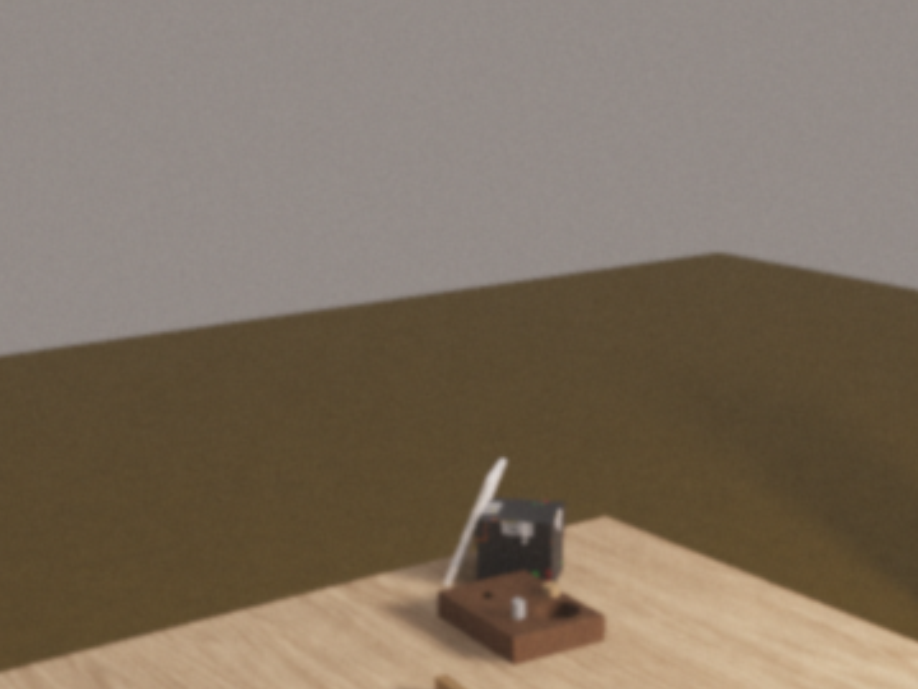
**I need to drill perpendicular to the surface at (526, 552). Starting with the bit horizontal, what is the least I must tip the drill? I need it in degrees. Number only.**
0

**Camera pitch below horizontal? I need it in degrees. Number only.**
13

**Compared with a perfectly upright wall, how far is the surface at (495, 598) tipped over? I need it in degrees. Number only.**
89

